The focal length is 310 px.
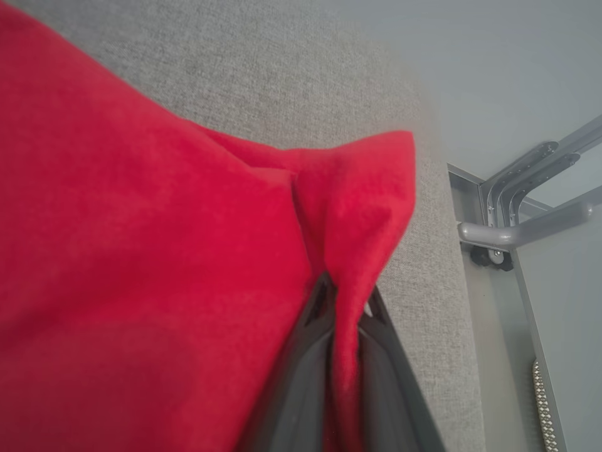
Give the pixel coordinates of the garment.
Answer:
(128, 250)

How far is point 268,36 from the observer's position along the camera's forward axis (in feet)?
0.571

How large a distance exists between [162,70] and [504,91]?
0.559 metres

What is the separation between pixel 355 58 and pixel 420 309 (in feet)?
0.528

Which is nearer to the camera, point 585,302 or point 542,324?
point 585,302

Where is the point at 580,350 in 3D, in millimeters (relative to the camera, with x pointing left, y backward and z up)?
(-453, -429, -201)

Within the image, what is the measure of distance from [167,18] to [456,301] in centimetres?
19.3

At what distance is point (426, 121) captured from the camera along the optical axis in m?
0.217

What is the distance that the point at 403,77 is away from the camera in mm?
227

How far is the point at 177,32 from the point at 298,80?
57 millimetres

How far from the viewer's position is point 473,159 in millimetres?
637

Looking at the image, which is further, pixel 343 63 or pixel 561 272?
pixel 561 272

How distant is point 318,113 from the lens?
0.161 metres

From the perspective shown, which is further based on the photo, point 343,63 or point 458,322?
point 343,63

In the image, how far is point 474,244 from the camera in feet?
1.997

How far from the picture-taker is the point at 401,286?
0.136 meters

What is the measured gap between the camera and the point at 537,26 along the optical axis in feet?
1.326

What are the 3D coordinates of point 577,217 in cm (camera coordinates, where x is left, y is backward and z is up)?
(-49.2, -49.0, 1.8)

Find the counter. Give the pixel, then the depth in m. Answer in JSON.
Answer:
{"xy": [290, 81], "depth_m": 0.163}
